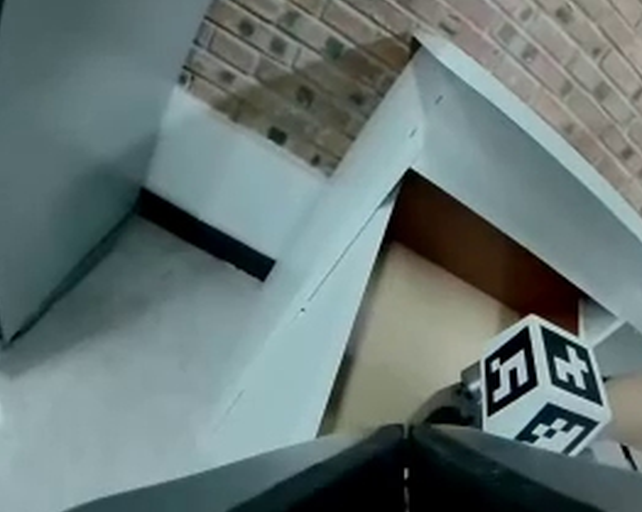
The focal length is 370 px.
distance camera pixel (150, 50)
I need it in centimeters. Roughly is fine. -> 61 centimeters
Of pixel (305, 373) and pixel (194, 297), which one is farther from the camera? -> pixel (194, 297)
Need the closer of pixel (430, 302) and pixel (94, 442) to the camera. -> pixel (430, 302)
What's the depth to pixel (118, 295)? I need it in centimeters. Roughly is fine. -> 84 centimeters
Tell me the distance from the camera to pixel (616, 116). I need it in centimeters. Roughly is fine. -> 69 centimeters
So how far is pixel (305, 373) from pixel (616, 116)? I need it in centimeters. Roughly is fine. -> 94 centimeters
Using depth, how far is pixel (194, 297) from pixel (430, 302)? I need it in centimeters. Roughly is fine. -> 68 centimeters
